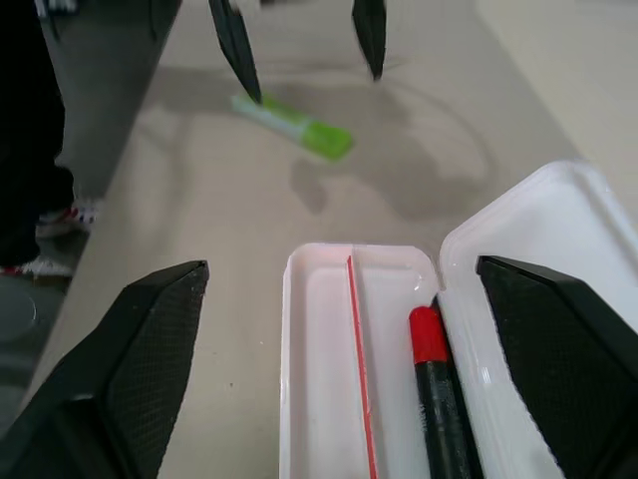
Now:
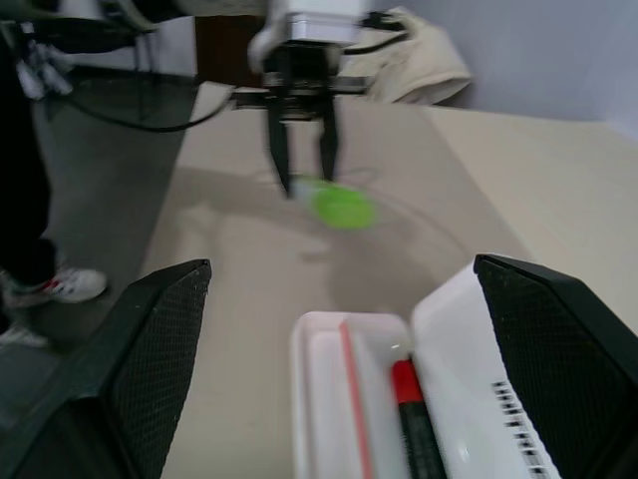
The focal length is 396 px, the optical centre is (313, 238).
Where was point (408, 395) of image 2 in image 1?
[429, 353]
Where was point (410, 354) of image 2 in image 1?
[436, 298]
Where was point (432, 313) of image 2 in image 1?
[467, 246]
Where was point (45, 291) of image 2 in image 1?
[66, 220]
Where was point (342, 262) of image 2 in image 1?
[353, 180]
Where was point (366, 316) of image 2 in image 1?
[380, 248]
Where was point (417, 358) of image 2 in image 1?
[445, 303]
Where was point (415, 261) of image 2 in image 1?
[447, 178]
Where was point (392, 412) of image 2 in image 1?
[408, 372]
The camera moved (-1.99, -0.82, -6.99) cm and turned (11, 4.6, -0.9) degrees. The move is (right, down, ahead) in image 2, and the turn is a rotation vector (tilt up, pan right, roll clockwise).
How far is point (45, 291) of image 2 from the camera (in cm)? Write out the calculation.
In image 1: (66, 220)
Lens distortion: small
Without the rotation = (66, 220) rotated by (-11, -4.6, 0.9) degrees = (17, 293)
Parallax in x = 17 - 45 = -28 px
Pixels from centre = 17 - 313 = -296 px
Depth = (focal length * move right - pixels from centre * move ahead) / parallax = (396 * (-1.99) - (-296) * (-6.99)) / (-28) = (-788.04 - 2069.04) / (-28) = -2857.08 / (-28) = 102.0 cm
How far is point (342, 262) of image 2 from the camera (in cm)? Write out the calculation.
In image 1: (353, 180)
Lens distortion: small
Without the rotation = (353, 180) rotated by (-11, -4.6, 0.9) degrees = (321, 257)
Parallax in x = 321 - 342 = -21 px
Pixels from centre = 321 - 313 = 8 px
Depth = (focal length * move right - pixels from centre * move ahead) / parallax = (396 * (-1.99) - 8 * (-6.99)) / (-21) = (-788.04 - (-55.92)) / (-21) = -732.12 / (-21) = 34.9 cm
